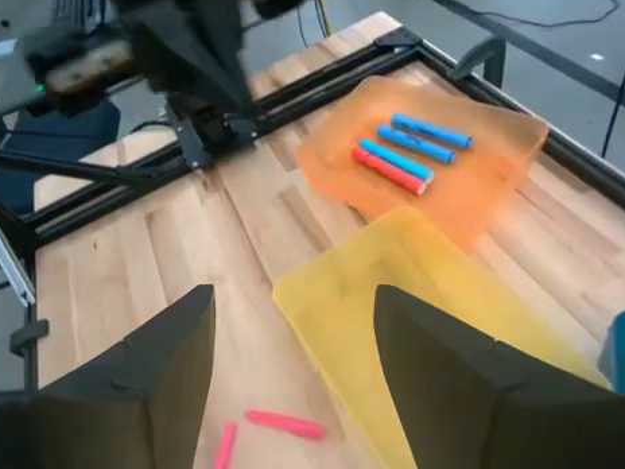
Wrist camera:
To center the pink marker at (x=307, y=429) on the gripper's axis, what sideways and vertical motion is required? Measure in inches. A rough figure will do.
right by 2 inches / down by 11 inches

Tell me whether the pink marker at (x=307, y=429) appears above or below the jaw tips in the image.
below

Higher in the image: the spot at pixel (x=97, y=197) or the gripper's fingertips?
the spot at pixel (x=97, y=197)

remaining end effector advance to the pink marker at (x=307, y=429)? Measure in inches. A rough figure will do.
10 inches

